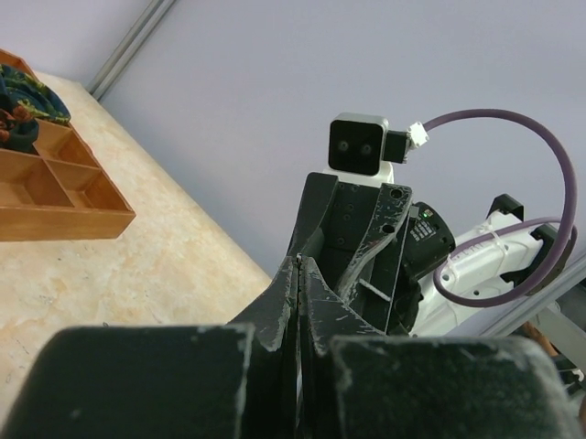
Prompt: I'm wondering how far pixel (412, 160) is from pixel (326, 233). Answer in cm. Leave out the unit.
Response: 56.9

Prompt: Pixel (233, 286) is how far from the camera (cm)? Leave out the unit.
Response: 63.6

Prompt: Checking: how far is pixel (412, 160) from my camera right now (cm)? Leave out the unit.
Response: 74.3

